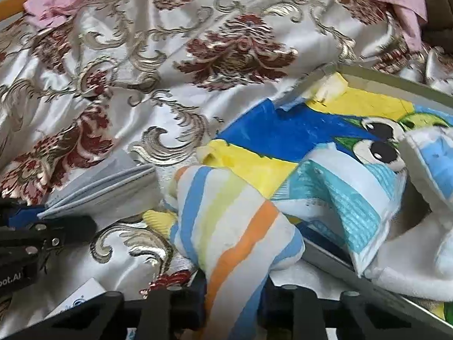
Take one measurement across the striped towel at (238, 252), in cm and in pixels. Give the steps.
Real size ≈ 5.0 cm
Opposite edges: (196, 263), (301, 238)
Apparent size = √((301 − 196)² + (263 − 238)²) = 108 px
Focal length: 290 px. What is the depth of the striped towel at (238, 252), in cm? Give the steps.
Distance = focal length × real size / apparent size = 290 × 5.0 / 108 = 13.4 cm
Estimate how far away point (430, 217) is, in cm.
14.2
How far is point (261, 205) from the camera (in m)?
0.133
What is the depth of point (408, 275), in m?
0.118
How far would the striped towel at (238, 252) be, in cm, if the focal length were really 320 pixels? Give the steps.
Distance = focal length × real size / apparent size = 320 × 5.0 / 108 = 14.8 cm
